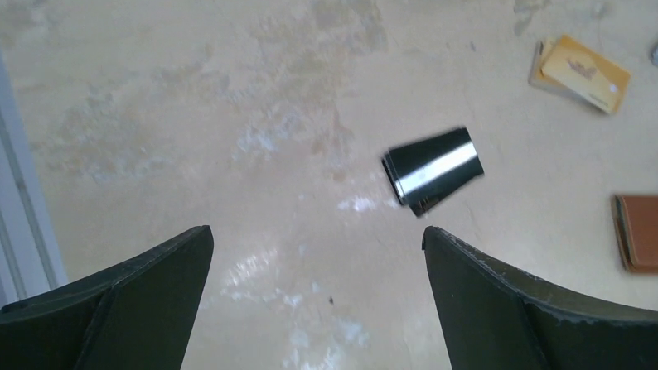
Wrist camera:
Query: The gripper tips — how far from the brown card holder at pixel (645, 214)?
[A] 18.3cm
[B] 38.0cm
Result: [B] 38.0cm
